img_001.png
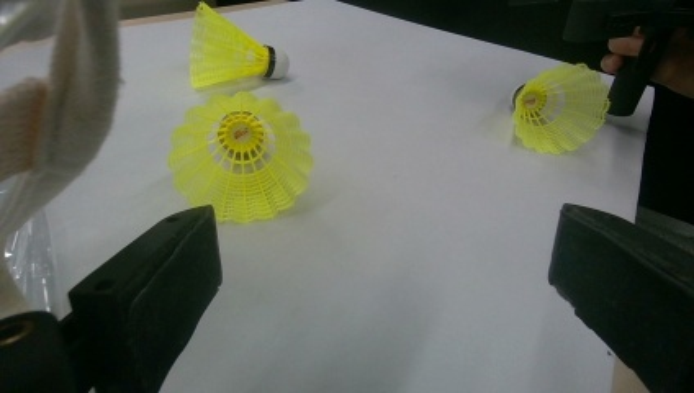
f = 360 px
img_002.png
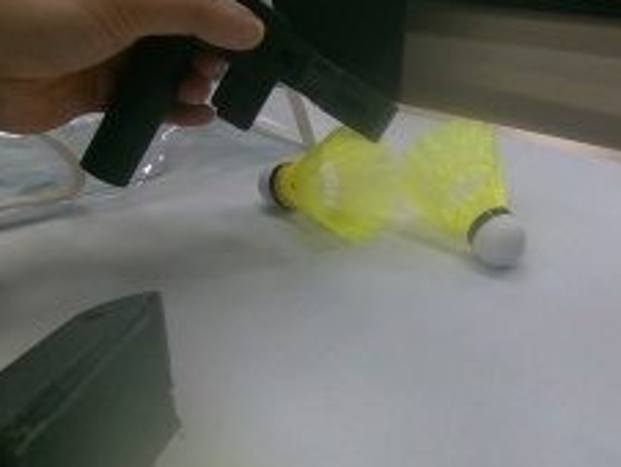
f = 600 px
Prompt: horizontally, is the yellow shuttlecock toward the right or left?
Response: Right.

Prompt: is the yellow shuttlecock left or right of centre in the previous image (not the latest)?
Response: Left.

